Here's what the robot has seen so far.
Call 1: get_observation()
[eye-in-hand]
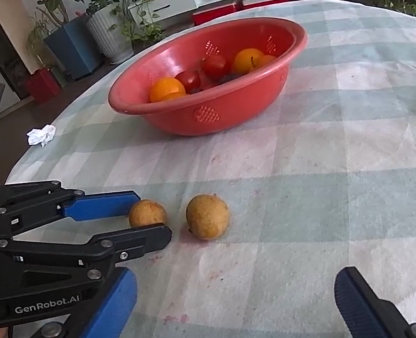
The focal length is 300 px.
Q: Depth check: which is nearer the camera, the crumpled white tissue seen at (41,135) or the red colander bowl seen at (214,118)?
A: the red colander bowl
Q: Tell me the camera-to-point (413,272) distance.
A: 117 millimeters
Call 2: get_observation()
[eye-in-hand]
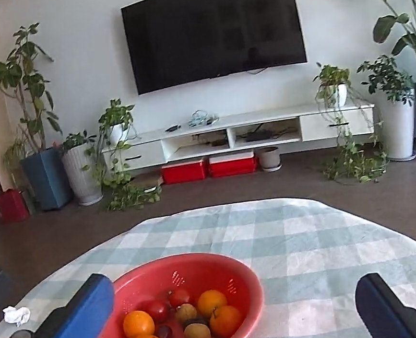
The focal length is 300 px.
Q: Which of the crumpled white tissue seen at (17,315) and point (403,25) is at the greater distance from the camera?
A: point (403,25)
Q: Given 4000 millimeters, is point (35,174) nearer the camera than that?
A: yes
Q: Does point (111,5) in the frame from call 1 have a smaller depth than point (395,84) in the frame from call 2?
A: no
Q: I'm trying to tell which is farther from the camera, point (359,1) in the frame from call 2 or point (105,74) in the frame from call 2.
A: point (105,74) in the frame from call 2
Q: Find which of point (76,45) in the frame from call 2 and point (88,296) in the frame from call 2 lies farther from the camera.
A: point (76,45) in the frame from call 2
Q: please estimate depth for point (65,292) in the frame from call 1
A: 114 millimeters
